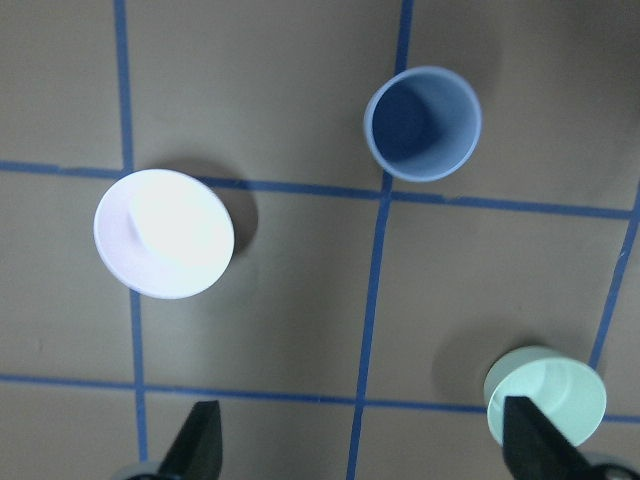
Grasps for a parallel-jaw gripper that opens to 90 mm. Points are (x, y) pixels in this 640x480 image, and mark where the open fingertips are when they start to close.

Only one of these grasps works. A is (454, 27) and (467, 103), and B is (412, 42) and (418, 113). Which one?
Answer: B

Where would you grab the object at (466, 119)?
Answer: [[406, 42], [422, 115]]

